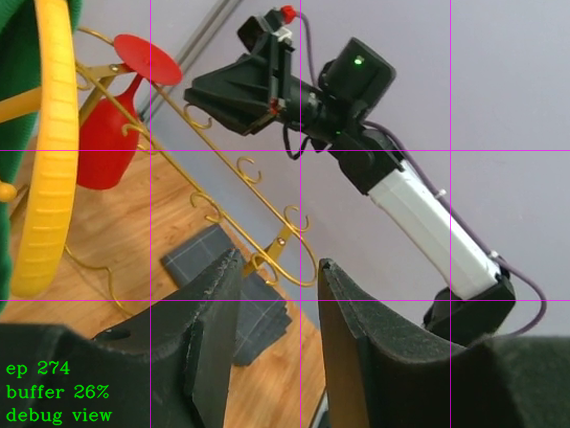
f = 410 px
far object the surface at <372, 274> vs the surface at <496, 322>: The surface at <372, 274>
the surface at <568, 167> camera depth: 70.4 cm
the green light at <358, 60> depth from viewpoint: 46.5 cm
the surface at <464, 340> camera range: 49.7 cm
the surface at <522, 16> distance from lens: 66.1 cm
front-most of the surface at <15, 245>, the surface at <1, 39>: The surface at <1, 39>
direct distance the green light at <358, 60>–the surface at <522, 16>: 39.0 cm
